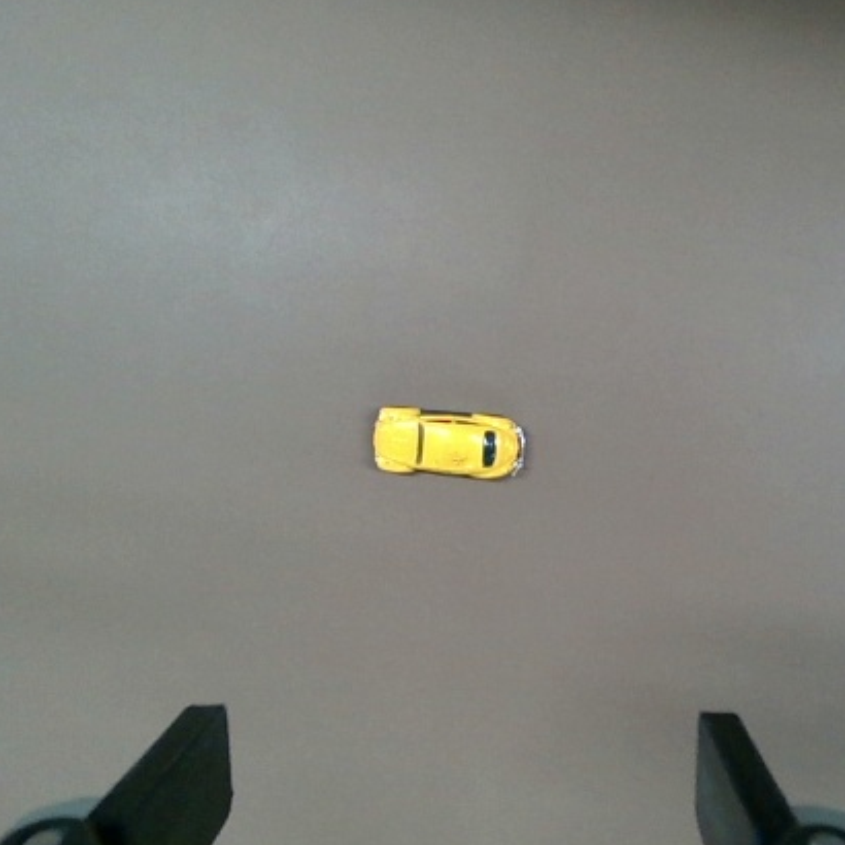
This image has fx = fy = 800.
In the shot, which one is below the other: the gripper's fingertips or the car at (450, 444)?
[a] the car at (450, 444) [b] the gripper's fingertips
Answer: b
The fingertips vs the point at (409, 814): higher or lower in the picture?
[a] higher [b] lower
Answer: a
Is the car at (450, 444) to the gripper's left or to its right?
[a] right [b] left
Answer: b
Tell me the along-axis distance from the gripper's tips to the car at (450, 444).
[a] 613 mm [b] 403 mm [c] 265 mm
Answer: b
